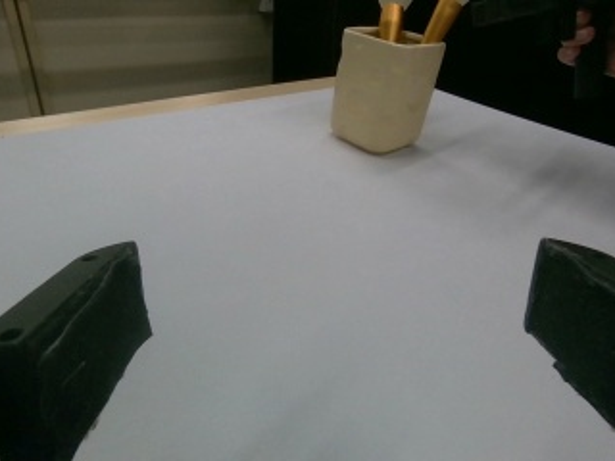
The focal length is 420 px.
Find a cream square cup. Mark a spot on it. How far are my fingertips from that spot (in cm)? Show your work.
Where the fingertips would meet: pixel (329, 258), depth ~ 11.4 cm
Cream square cup: pixel (385, 89), depth ~ 39.1 cm
Ahead = object depth - fingertip depth = 39.1 - 11.4 = 27.7 cm
Right of the fingertips ~ 7.6 cm
Down from the fingertips ~ -14.1 cm
Distance = sqrt(ahead**2 + right**2 + down**2) = sqrt(27.7**2 + 7.6**2 + (-14.1)**2) = 32.0 cm
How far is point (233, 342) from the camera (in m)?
0.216
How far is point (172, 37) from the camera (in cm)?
154.8
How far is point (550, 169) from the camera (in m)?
0.451
